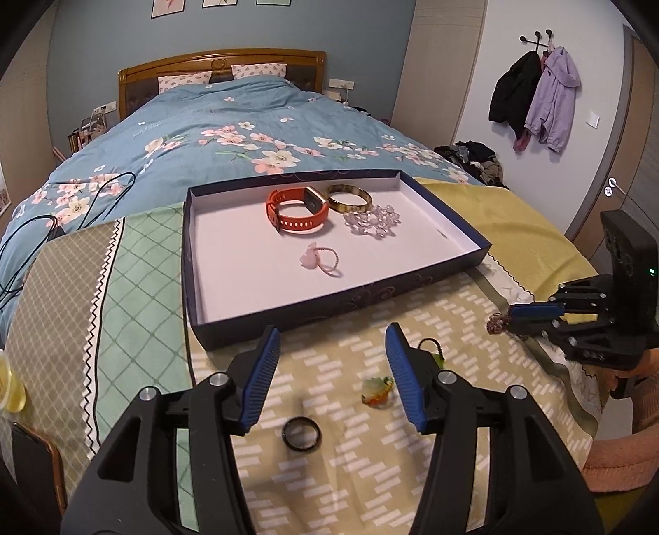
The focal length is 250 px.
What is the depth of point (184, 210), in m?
0.209
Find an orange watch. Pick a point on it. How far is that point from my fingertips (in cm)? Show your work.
Where the fingertips would meet: at (331, 331), depth: about 13.1 cm
Orange watch: at (314, 201), depth: about 27.3 cm
Forward = object depth - fingertip depth = 27.3 - 13.1 = 14.2 cm
Right of the fingertips: about -1.9 cm
Down from the fingertips: about -10.5 cm
Distance = sqrt(forward^2 + right^2 + down^2) = sqrt(14.2^2 + (-1.9)^2 + (-10.5)^2) = 17.8 cm
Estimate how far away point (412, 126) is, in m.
2.156
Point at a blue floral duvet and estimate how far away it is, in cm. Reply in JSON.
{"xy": [197, 134], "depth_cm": 58.8}
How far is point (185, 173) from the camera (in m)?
0.427
